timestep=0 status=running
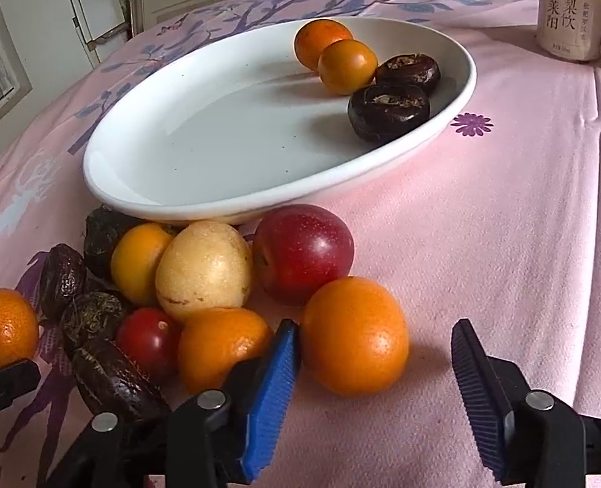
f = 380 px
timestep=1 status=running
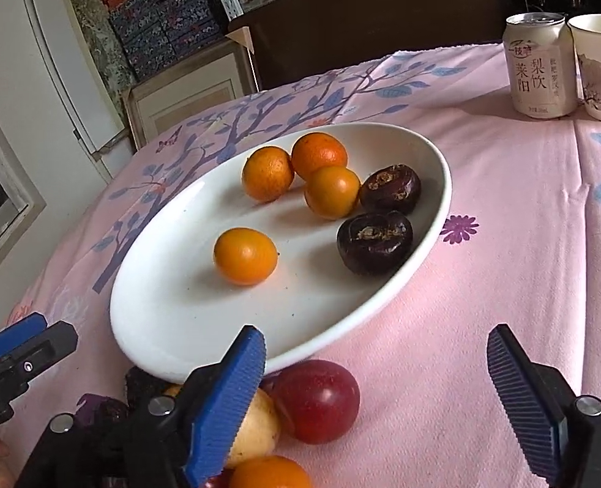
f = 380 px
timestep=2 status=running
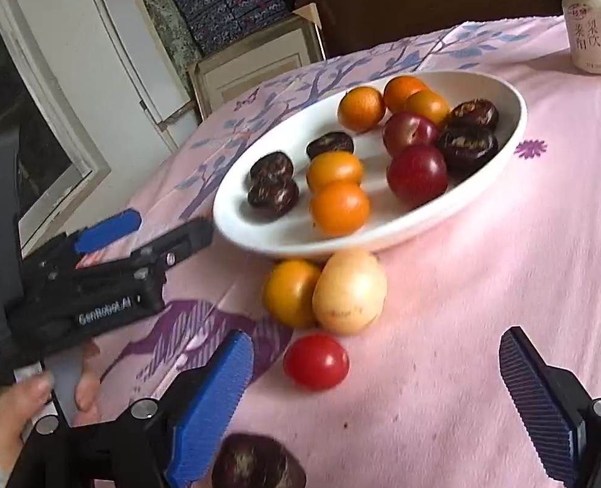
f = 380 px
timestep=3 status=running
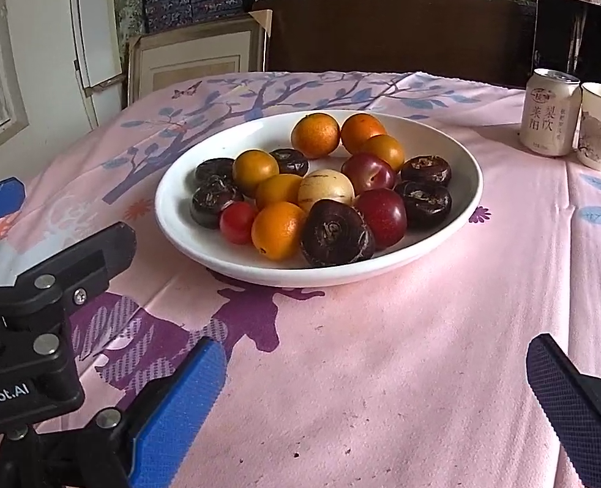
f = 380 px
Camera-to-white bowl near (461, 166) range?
About 11in.
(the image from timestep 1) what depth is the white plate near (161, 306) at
Close to 10in.
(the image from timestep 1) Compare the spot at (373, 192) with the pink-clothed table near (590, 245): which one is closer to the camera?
It's the pink-clothed table near (590, 245).
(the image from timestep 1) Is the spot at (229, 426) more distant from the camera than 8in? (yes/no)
No.
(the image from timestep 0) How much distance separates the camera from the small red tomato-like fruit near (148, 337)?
It's roughly 5in from the lens.
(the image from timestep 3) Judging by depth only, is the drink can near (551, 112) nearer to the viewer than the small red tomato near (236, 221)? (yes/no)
No.
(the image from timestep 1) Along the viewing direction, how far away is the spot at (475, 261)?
Its depth is about 8in.
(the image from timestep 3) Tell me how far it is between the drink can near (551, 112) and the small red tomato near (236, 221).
I'd say 13in.
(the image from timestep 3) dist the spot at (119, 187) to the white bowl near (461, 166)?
~14in
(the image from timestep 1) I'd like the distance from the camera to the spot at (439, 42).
It's about 36in away.
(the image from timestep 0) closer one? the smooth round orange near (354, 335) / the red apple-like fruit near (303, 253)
The smooth round orange, by the look of it.
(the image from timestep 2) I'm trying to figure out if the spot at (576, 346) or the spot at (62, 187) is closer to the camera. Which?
The spot at (576, 346) is closer to the camera.
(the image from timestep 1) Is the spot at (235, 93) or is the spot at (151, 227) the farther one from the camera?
The spot at (235, 93) is deeper.
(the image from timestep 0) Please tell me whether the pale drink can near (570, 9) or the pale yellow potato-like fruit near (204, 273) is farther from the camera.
The pale drink can is further away.
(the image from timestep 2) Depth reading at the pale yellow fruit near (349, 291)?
Roughly 7in.
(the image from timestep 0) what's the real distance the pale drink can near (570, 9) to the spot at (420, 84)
Roughly 7in in a straight line.
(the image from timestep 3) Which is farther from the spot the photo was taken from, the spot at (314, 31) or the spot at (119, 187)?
The spot at (314, 31) sits farther back.
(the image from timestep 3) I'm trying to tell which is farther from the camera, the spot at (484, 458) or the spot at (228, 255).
The spot at (228, 255).
